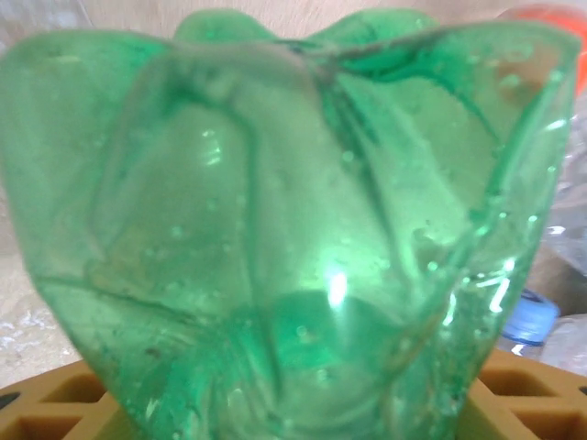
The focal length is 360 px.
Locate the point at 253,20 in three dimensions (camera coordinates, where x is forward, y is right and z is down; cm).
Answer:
(11.5, -1.2, -6.4)

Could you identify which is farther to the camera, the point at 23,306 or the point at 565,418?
the point at 23,306

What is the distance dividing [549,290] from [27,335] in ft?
0.78

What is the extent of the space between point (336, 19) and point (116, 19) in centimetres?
7.0

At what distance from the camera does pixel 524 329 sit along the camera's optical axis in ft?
0.44

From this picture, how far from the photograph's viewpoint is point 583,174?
6.15 inches

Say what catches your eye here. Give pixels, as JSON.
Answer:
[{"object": "green bottle", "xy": [293, 229]}]

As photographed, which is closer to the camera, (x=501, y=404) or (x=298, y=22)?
(x=501, y=404)

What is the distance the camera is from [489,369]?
7.0cm

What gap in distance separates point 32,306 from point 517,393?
14.6 centimetres

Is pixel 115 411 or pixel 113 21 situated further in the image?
pixel 113 21

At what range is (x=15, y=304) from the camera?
0.12 meters

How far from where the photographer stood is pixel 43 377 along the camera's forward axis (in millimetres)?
69

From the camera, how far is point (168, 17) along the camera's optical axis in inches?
4.32

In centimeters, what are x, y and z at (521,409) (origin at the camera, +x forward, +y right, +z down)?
(5.7, 3.7, 3.1)

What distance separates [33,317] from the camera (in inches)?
4.95

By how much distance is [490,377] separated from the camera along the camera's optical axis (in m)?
0.07

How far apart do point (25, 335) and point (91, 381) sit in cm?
8.0
